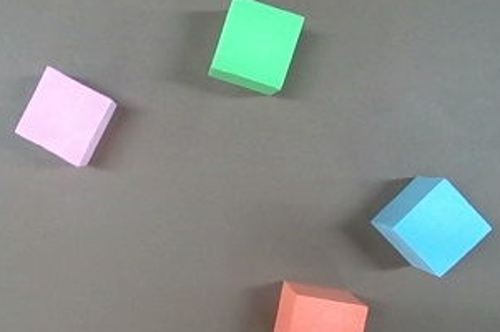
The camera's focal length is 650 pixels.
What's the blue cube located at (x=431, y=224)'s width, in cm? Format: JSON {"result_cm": 7.4}
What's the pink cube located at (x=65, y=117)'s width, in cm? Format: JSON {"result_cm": 6.6}
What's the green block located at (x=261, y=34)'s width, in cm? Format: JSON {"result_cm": 5.9}
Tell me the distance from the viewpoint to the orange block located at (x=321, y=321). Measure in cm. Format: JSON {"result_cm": 54.5}
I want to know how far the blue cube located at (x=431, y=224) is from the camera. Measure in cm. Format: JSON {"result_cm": 53.4}
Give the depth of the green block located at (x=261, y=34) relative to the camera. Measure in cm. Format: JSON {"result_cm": 52.1}
